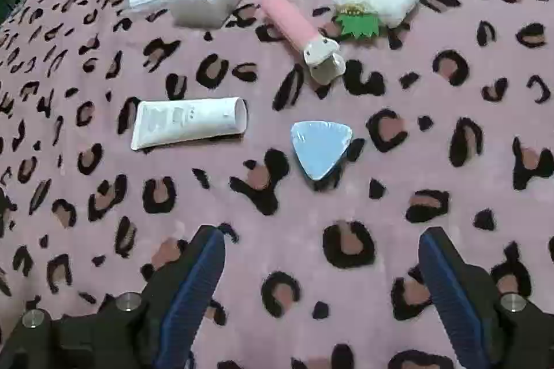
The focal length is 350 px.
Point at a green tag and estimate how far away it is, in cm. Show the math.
Pixel: (360, 26)
Endpoints: (340, 25), (379, 26)
Size in pixels = √((379 − 340)² + (26 − 25)²) = 39 px
Actual size ≈ 3.2 cm
Distance from the camera = focal length × actual size ÷ size in pixels = 350 × 3.2 ÷ 39 = 28.7 cm
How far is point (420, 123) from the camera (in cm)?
25.1
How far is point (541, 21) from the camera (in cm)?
28.0
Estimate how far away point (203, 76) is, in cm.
30.3
